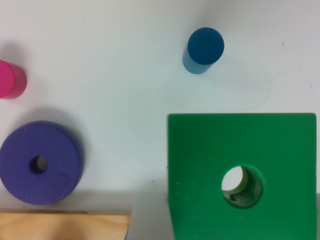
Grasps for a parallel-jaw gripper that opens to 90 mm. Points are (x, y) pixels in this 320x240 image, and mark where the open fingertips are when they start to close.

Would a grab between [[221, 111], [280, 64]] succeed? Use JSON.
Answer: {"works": false, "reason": "misses"}

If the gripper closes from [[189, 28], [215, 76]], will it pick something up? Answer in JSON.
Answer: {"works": true}

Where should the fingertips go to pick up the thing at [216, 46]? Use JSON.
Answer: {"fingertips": [[177, 35], [224, 70]]}

